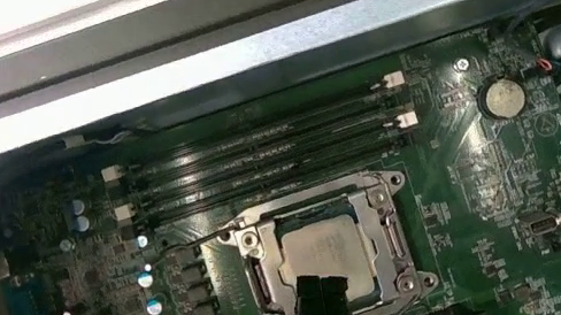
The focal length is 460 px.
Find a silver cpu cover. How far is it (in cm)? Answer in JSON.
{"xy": [336, 228], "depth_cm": 23.0}
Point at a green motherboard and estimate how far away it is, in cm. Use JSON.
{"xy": [127, 266], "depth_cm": 24.0}
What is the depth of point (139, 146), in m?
0.239
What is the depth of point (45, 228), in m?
0.241
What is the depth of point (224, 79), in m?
0.097
